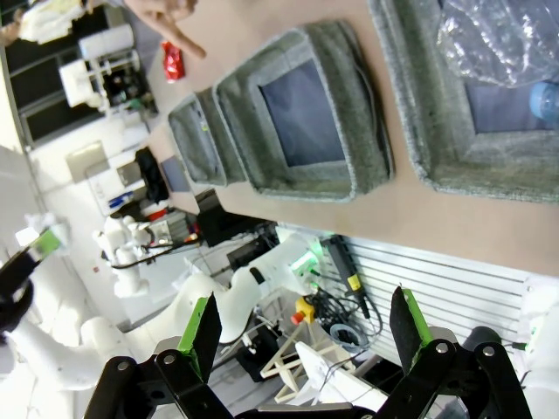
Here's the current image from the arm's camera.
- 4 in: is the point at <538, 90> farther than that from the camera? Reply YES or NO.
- YES
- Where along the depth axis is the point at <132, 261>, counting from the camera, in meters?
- 1.593 m, roughly.
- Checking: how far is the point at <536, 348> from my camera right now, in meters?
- Maybe 0.352 m.
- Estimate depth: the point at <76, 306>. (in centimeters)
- I'd estimate 377.9 cm.
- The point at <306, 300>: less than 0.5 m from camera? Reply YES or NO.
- NO
